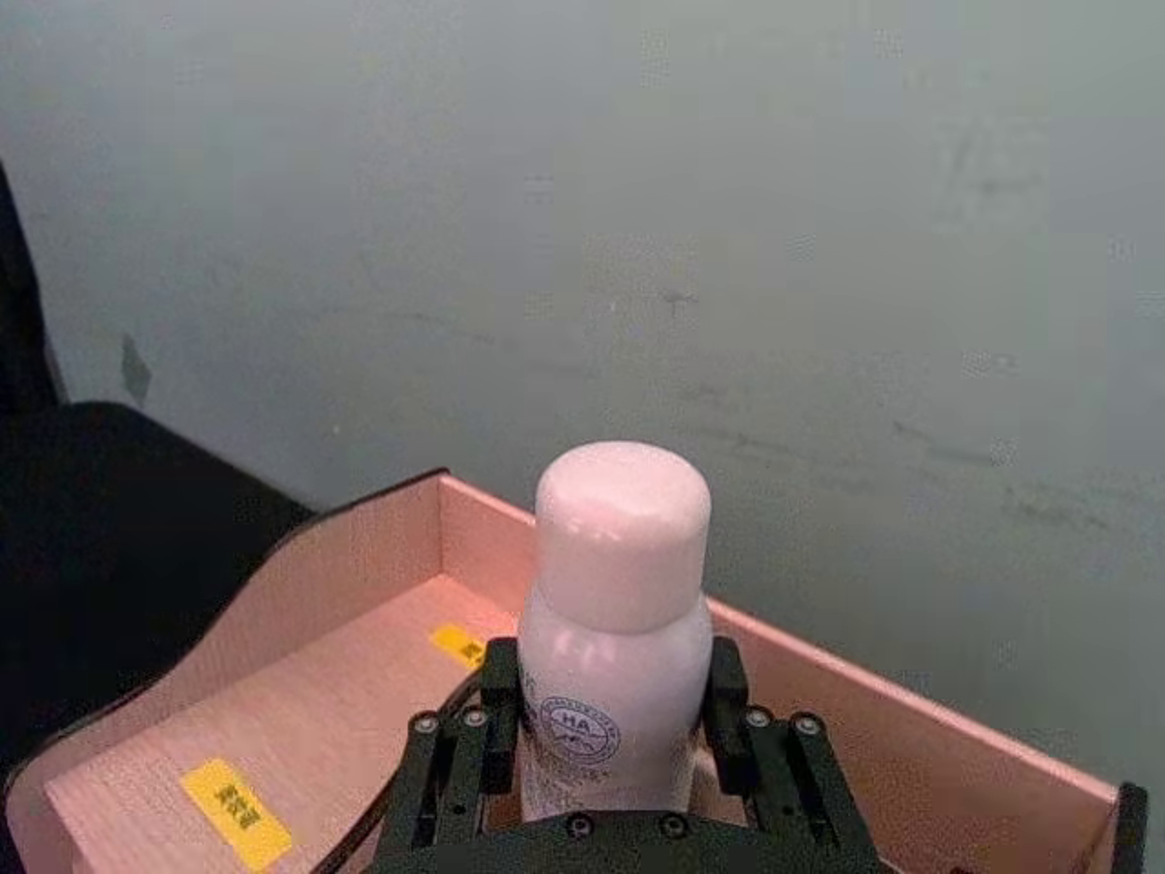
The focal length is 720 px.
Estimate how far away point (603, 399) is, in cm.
37.0
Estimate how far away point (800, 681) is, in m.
0.235
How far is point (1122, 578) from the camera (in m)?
0.252
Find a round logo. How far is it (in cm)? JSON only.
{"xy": [579, 732], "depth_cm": 13.9}
